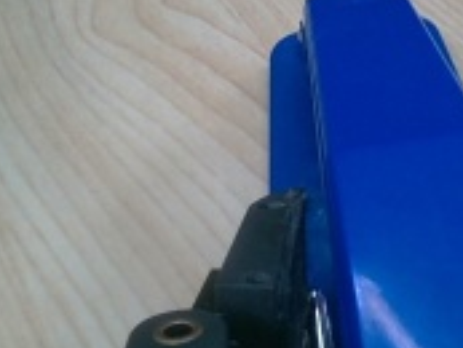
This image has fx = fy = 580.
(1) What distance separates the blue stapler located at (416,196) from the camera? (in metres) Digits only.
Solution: 0.078
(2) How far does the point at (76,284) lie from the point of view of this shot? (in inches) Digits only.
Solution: 5.8
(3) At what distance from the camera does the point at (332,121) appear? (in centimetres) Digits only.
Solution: 9.2
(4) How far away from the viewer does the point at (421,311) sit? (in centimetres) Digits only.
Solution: 6.4
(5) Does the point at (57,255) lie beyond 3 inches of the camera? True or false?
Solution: True.
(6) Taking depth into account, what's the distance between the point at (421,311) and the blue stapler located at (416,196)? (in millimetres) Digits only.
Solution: 19
